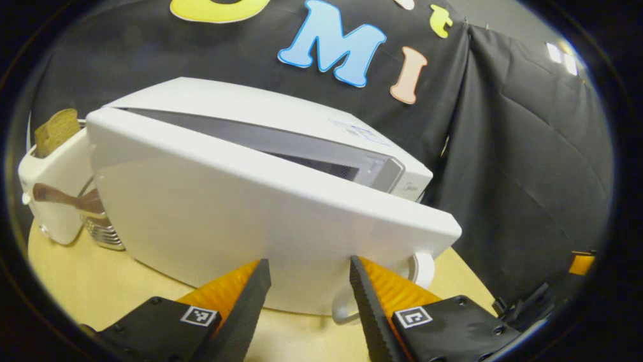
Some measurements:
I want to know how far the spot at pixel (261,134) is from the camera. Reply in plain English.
17.9 centimetres, roughly.
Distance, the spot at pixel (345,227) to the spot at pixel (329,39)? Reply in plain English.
I get 69.8 centimetres.
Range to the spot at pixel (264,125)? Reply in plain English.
17.8 centimetres from the camera.
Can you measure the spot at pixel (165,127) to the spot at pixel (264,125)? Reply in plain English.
Around 9.6 centimetres.
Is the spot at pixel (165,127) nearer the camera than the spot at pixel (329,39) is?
Yes
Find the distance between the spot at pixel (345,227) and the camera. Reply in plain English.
Approximately 12.0 centimetres.
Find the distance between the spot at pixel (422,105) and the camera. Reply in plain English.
It's 87.4 centimetres away.
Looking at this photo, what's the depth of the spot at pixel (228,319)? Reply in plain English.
It's roughly 6.0 centimetres from the lens.
